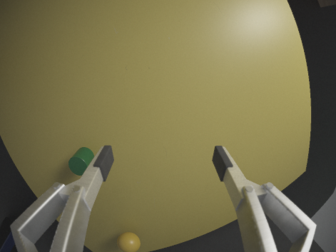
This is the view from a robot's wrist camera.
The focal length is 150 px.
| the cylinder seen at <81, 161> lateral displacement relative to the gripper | 9.5 cm left |
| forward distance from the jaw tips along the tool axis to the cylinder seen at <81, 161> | 2.8 cm |
